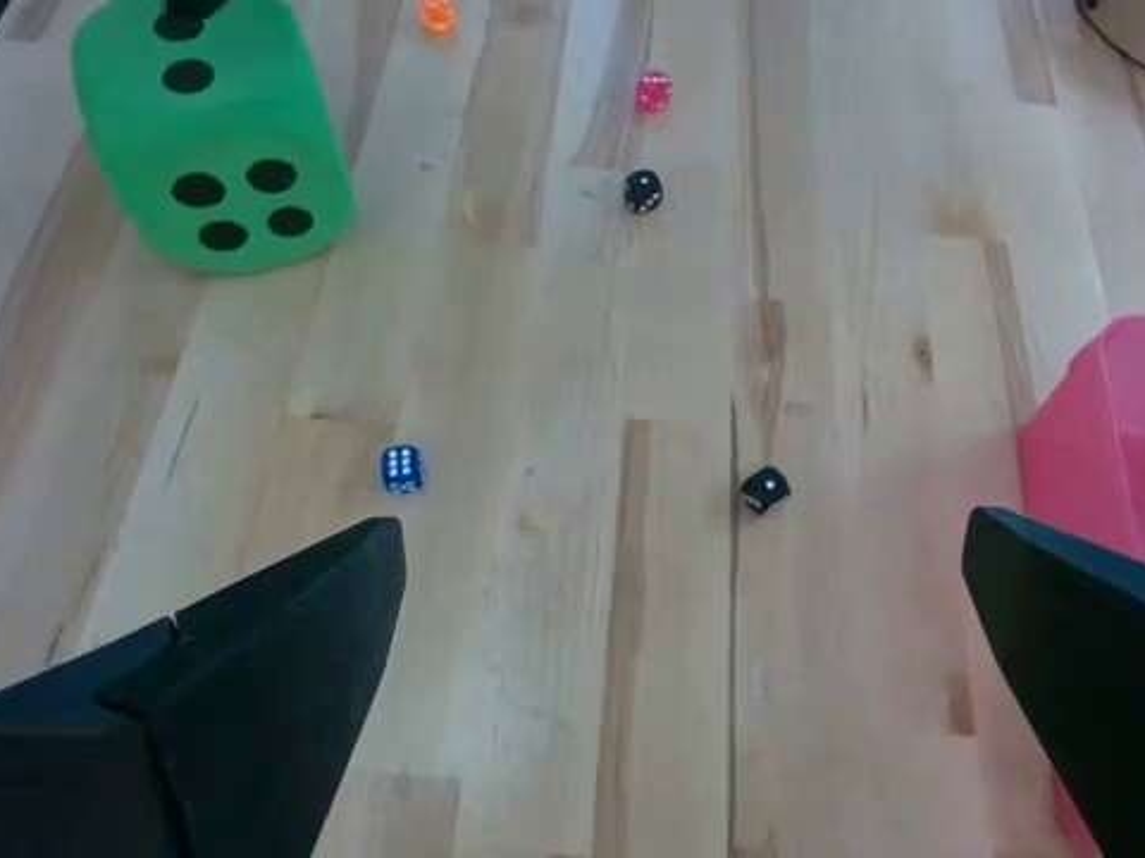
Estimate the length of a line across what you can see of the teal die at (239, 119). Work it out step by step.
Real size ≈ 7.6 cm
Endpoints: (100, 163), (320, 94)
Size in the image = √((320 − 100)² + (163 − 94)²) = 231 px
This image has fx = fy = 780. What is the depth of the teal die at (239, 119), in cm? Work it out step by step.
Depth = focal length × real size ÷ size in the image = 780 × 7.6 ÷ 231 = 25.7 cm
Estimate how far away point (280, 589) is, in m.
0.081
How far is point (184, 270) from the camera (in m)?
0.325
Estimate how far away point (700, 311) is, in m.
0.337
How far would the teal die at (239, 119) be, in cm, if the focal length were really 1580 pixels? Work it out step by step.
Depth = focal length × real size ÷ size in the image = 1580 × 7.6 ÷ 231 = 52.0 cm
